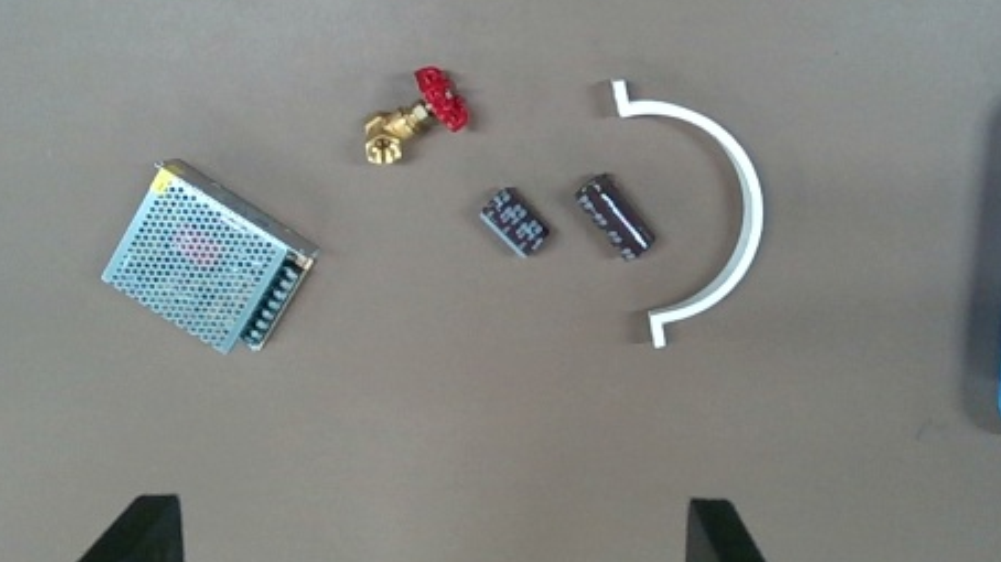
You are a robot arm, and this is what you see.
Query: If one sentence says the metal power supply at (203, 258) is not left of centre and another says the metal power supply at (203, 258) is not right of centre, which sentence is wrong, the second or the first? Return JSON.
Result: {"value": "the first"}
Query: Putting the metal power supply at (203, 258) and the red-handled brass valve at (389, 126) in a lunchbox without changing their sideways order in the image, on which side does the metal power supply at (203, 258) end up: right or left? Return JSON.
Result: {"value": "left"}
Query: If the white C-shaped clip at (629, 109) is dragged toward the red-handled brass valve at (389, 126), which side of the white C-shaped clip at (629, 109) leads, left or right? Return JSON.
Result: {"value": "left"}
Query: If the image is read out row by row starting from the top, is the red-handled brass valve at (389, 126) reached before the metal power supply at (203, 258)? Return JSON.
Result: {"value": "yes"}
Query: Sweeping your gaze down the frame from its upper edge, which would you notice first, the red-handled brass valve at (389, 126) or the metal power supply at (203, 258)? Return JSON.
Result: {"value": "the red-handled brass valve"}
